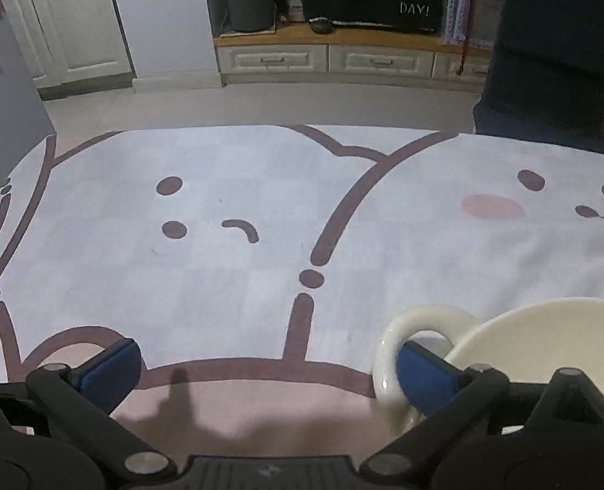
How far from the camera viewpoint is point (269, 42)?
1.675 metres

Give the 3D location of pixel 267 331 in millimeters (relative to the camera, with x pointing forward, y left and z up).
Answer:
(217, 18, -46)

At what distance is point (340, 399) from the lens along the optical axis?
192mm

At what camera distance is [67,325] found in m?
0.216

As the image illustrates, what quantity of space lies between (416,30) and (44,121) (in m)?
1.566

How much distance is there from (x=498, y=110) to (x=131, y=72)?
5.677 feet

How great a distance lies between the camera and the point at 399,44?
1.634m

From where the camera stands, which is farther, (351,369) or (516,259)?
(516,259)

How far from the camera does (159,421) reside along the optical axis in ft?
0.600

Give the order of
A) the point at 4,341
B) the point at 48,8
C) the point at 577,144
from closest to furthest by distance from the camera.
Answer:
the point at 4,341, the point at 577,144, the point at 48,8

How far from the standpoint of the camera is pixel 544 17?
70.1 cm

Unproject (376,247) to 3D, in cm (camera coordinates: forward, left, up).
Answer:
(25.2, -4.6, -0.2)

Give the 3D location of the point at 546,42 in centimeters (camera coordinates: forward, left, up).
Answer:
(75.0, -57.8, 46.7)

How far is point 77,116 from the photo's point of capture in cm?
178.6

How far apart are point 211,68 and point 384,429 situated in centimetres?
191.6

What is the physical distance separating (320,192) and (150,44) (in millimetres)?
1824

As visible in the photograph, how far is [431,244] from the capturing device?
25.3 centimetres

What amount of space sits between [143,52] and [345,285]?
193.2cm

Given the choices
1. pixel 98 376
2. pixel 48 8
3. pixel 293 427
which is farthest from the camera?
pixel 48 8

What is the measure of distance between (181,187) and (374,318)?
0.167 m

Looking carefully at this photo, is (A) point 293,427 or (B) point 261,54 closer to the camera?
(A) point 293,427

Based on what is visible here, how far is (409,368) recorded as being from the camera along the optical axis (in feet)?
0.429

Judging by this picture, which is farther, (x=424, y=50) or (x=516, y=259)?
(x=424, y=50)
